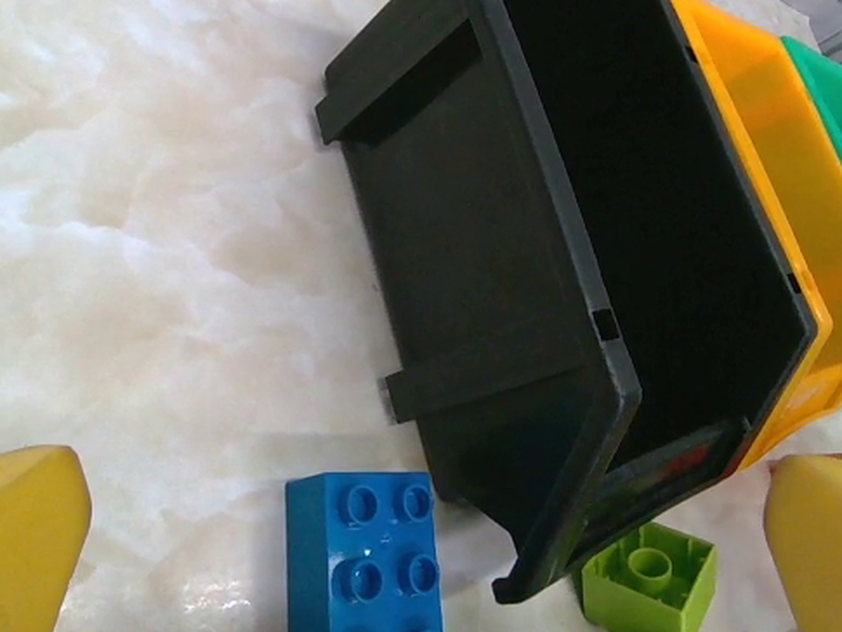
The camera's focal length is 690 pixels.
To push the blue brick at column 360, row 535 closer to the lime green single-stud brick at column 650, row 582, which way in the camera image should the gripper shove it, right or left?
Answer: Right
If an object sitting exactly at the photo's centre swapped places with the black bin at column 599, row 316, which way would that object move, right or left?
Answer: Right
In a horizontally flipped copy of this photo, is the lime green single-stud brick at column 650, row 582 to the left or right of the blue brick at column 360, row 535?
Answer: Left
